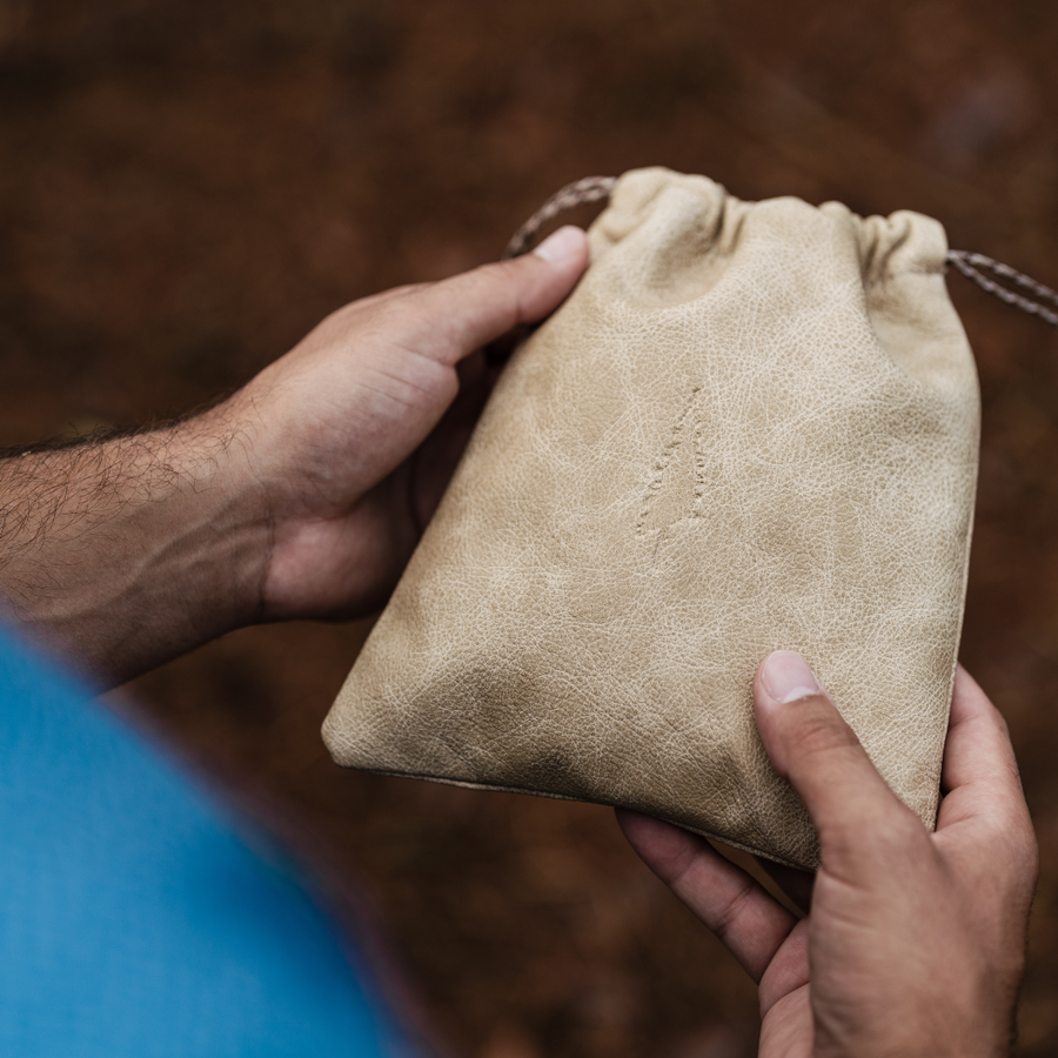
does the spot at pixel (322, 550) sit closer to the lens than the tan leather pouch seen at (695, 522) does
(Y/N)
N.
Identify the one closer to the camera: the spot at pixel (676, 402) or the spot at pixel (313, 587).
The spot at pixel (676, 402).
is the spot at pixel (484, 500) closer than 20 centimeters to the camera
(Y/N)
N.
